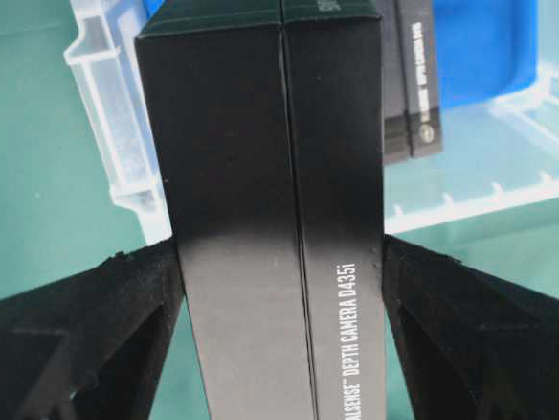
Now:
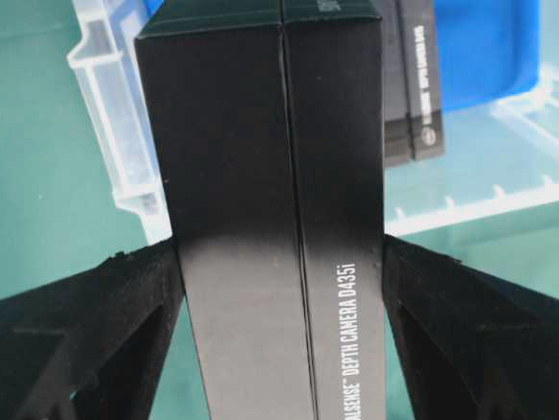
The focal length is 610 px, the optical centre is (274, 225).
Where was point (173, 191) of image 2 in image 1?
moved
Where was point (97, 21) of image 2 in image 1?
[93, 18]
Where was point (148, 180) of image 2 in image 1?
[146, 178]
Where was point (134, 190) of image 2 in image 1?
[132, 187]
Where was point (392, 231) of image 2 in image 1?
[392, 230]
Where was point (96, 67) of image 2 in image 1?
[93, 64]
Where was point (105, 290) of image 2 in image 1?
on the gripper
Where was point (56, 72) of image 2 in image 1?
[54, 71]
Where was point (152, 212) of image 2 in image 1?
[150, 210]
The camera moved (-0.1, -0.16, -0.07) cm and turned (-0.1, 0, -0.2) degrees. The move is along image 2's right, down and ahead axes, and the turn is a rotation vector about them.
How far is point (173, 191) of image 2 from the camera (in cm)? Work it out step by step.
Same point in image 1: it moved, so can't triangulate
Depth ~ 14.2 cm
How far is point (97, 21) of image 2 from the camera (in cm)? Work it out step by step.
Same point in image 1: (93, 18)
Lens distortion: small
Corrected for the turn = (93, 18) rotated by (0.1, 0, 0.2) degrees = (94, 16)
Shift in y = 16 - 21 = -5 px, too small to triangulate
Depth ~ 28.5 cm
